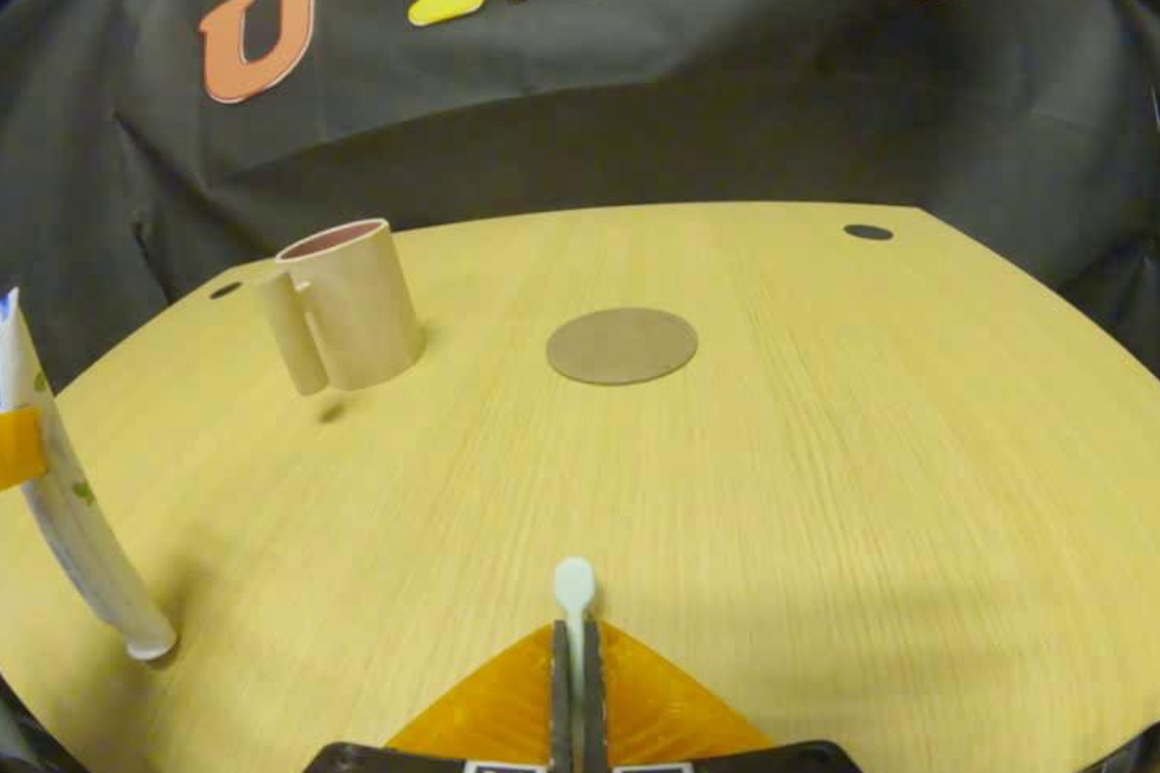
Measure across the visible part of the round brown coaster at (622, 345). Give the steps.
Real size: about 9.9 cm
Edges: (545, 345), (697, 345)
Apparent size = 697 - 545 = 152 px
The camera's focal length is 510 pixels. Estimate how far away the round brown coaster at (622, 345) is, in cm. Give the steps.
Distance = focal length * real size / apparent size = 510 * 9.9 / 152 = 33.2 cm
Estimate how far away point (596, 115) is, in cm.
55.6
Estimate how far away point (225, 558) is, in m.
0.20
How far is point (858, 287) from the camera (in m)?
0.36
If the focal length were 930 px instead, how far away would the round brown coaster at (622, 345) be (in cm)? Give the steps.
Distance = focal length * real size / apparent size = 930 * 9.9 / 152 = 60.6 cm
